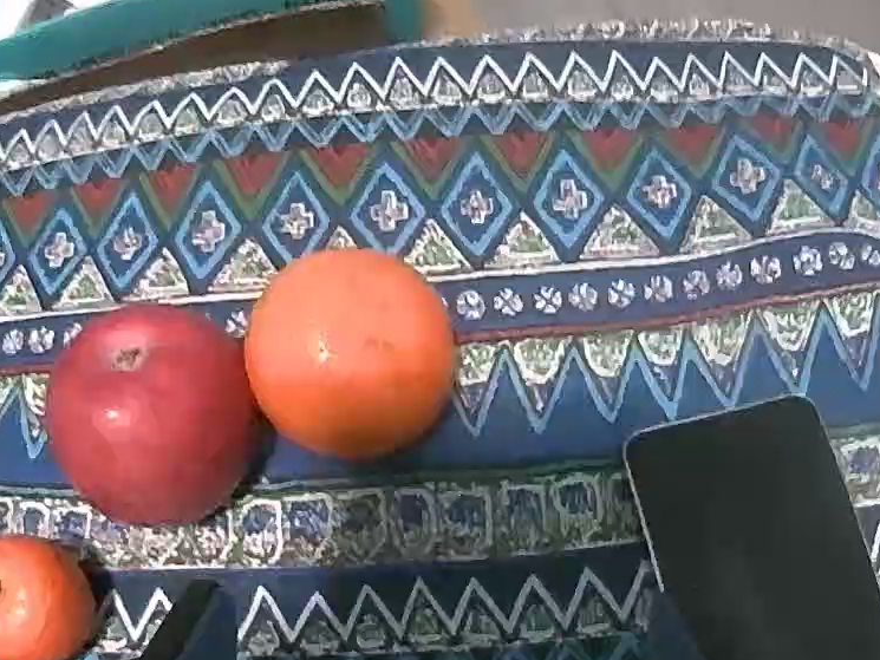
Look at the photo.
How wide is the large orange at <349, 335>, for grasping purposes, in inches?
2.5

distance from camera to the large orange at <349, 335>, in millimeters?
209

